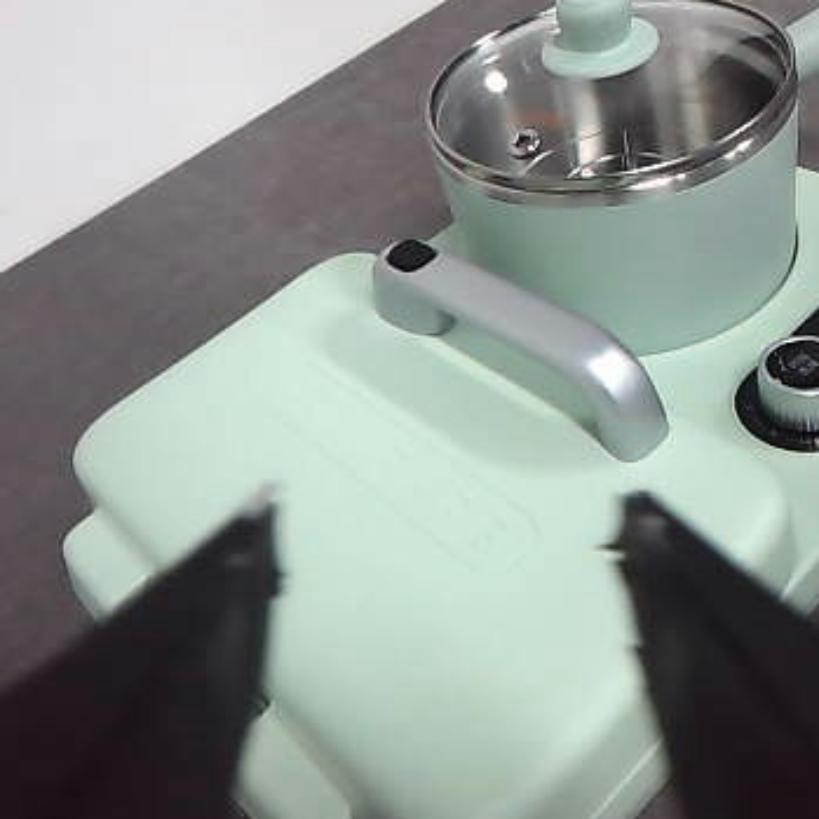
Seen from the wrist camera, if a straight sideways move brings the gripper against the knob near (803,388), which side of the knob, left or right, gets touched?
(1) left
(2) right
1
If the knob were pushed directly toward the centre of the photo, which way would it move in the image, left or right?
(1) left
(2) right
1
